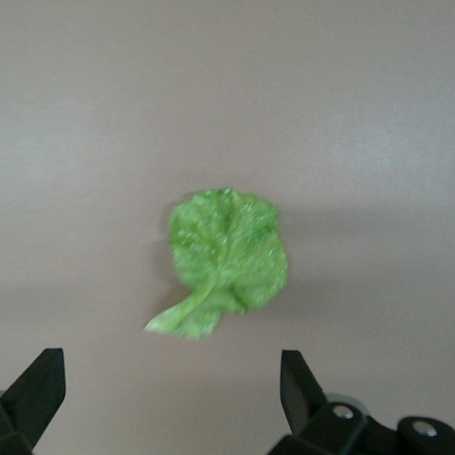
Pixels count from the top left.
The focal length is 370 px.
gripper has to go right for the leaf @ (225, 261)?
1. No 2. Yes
2
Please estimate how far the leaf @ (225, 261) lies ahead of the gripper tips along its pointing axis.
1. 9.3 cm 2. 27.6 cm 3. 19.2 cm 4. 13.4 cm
3
